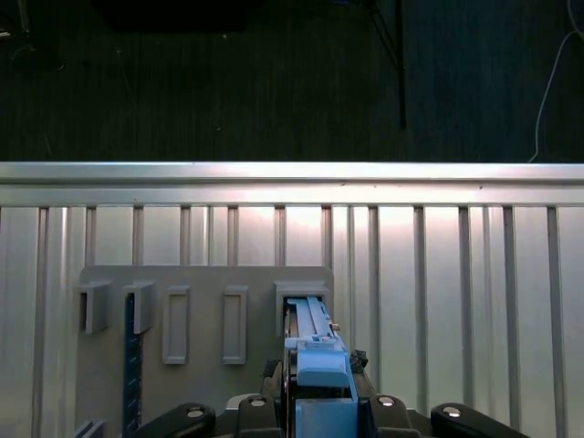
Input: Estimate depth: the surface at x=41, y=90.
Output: About 1121 mm.
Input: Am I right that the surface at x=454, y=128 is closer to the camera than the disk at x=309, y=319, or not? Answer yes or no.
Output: No.
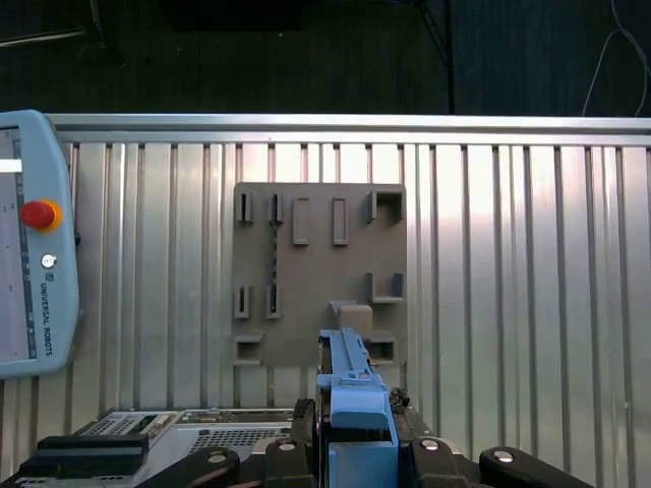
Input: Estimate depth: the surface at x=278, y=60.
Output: About 1328 mm.
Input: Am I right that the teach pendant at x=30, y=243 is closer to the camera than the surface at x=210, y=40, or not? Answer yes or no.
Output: Yes.
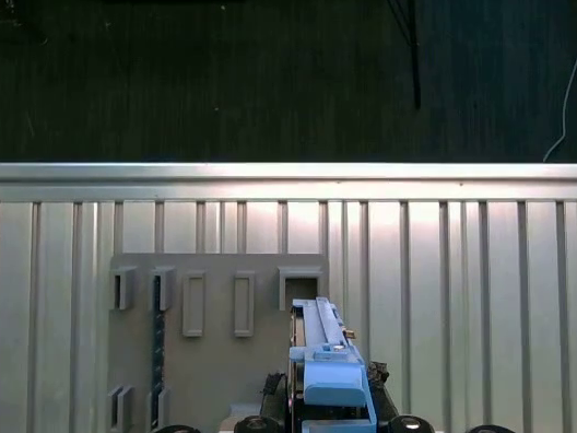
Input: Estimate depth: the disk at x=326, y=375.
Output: About 128 mm.
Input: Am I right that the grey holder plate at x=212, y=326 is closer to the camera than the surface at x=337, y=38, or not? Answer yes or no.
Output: Yes.
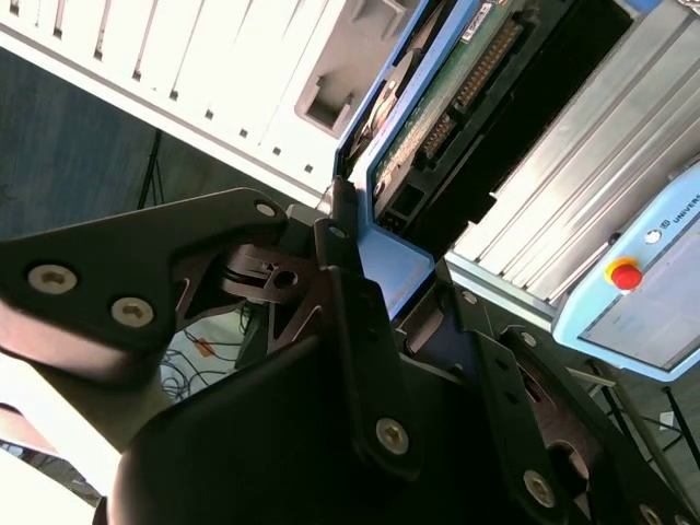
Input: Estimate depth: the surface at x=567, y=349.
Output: About 1622 mm.
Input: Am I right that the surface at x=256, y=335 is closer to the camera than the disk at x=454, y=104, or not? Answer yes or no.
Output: No.
